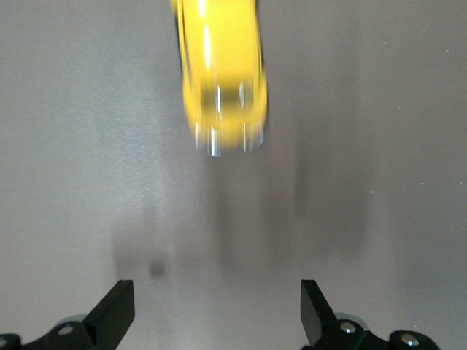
the yellow beetle car distance (gripper tips) = 13.1 cm.
